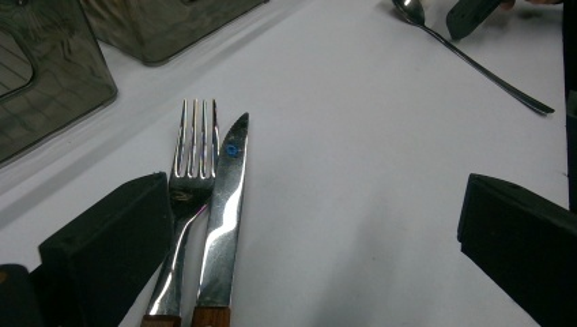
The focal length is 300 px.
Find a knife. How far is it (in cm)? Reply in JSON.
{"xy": [217, 269], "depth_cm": 12.0}
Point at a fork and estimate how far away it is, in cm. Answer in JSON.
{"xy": [191, 181], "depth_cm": 14.7}
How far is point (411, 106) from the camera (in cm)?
20.4
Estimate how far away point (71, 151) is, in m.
0.155
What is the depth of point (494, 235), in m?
0.073
